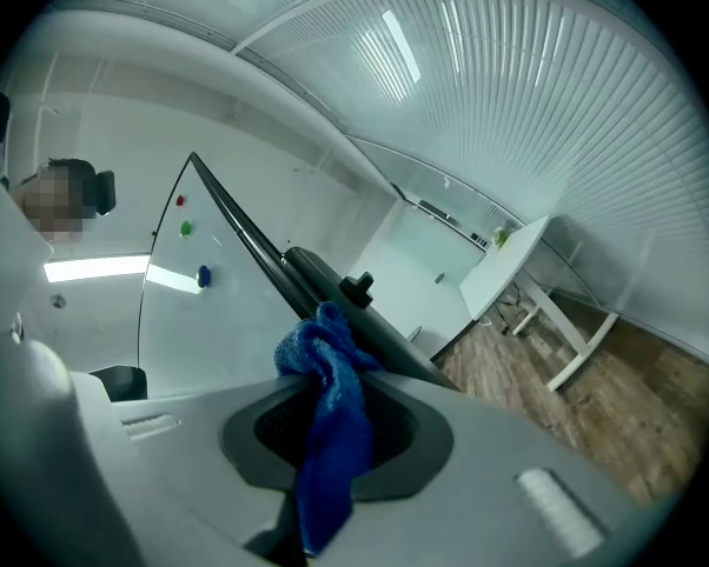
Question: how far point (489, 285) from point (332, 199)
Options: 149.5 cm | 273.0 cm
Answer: 273.0 cm

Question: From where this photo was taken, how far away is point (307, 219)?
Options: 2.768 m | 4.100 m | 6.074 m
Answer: 2.768 m

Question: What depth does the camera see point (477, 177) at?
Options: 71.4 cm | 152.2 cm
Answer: 71.4 cm

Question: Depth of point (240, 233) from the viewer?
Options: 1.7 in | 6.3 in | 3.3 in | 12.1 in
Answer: 6.3 in

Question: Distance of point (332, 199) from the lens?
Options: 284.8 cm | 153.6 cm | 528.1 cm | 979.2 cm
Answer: 284.8 cm

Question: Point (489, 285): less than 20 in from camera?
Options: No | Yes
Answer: No

